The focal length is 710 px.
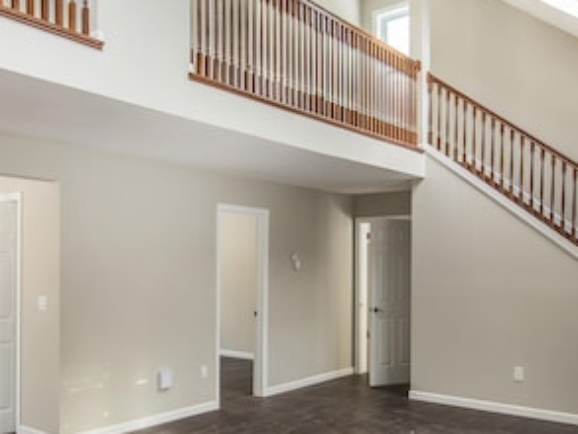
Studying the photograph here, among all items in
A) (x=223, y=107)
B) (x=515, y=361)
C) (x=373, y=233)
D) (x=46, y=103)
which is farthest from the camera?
(x=373, y=233)

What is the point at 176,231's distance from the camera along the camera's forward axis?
21.5 feet

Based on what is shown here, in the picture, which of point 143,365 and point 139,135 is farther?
point 143,365

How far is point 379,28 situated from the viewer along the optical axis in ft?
33.2

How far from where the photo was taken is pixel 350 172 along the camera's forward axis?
23.6 feet

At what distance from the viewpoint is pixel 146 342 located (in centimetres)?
625

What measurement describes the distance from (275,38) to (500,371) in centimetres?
417

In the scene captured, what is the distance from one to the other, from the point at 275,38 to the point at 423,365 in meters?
4.13

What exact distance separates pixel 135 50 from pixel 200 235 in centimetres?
312

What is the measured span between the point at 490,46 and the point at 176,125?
5590mm

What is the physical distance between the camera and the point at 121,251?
19.7 feet

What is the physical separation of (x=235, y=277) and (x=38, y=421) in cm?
521

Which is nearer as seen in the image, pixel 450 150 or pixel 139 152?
pixel 139 152

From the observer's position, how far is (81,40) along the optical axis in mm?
3571

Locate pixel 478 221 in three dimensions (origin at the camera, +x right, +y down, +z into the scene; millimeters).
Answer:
(1901, 23, 7670)

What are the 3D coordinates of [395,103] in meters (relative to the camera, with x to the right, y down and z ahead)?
(1.07, -1.18, 7.42)

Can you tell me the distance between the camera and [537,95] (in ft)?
28.5

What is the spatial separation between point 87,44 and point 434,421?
5.00 meters

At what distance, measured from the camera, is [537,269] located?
7.36 m

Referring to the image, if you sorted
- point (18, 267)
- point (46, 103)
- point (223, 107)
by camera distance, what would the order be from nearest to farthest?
point (46, 103) → point (223, 107) → point (18, 267)

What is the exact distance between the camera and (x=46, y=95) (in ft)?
12.2

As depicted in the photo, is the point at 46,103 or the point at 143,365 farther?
the point at 143,365

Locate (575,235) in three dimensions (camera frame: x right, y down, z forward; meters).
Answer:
(2.70, 0.15, 7.35)
